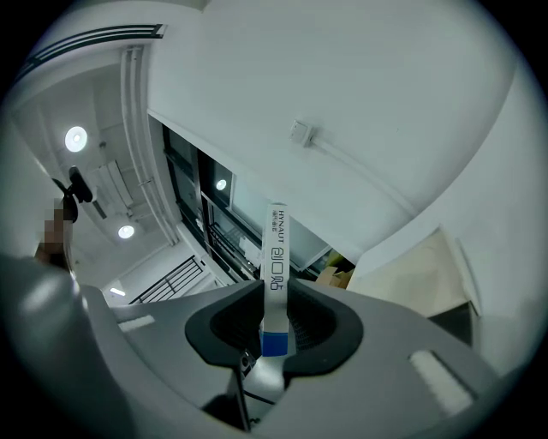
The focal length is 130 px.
### Does this frame include the package?
yes

### What is the direct line distance between the surface at (379, 147) and the surface at (211, 256)? A rough figure will do.
Close to 3979 millimeters.

